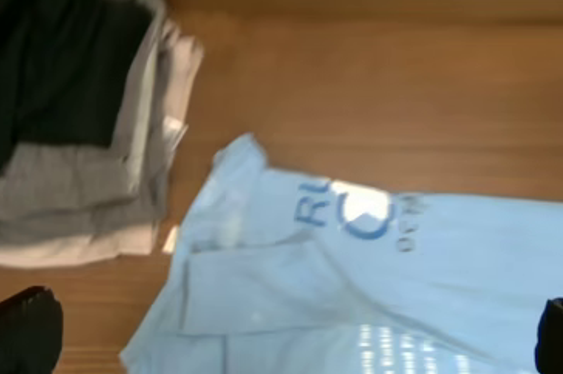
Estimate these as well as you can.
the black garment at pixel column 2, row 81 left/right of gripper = left
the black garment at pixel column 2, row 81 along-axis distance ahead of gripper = 32 cm
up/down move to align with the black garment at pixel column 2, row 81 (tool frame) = 7 cm down
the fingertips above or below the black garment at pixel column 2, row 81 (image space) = below
